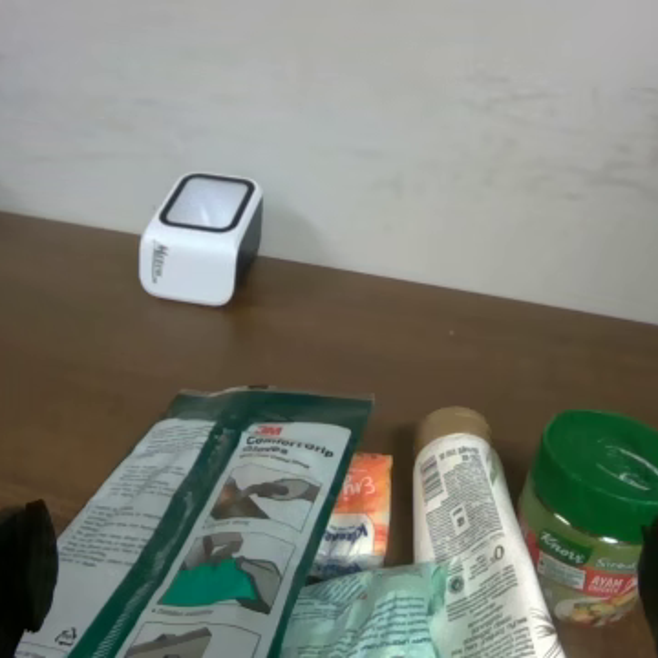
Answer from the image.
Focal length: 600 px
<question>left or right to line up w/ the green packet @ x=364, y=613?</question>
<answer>Right</answer>
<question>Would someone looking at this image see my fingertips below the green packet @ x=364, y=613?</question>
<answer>No</answer>
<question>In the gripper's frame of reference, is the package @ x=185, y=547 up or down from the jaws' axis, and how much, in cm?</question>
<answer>Down 13.3 cm</answer>
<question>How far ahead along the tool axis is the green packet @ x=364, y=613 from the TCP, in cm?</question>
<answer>Approx. 9.5 cm</answer>
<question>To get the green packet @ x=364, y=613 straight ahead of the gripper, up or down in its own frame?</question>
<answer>Down</answer>
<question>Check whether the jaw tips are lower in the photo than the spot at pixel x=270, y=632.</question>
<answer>No</answer>
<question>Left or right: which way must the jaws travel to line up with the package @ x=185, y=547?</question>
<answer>Left</answer>
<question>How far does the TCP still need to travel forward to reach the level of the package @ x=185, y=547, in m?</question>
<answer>Approx. 0.133 m</answer>
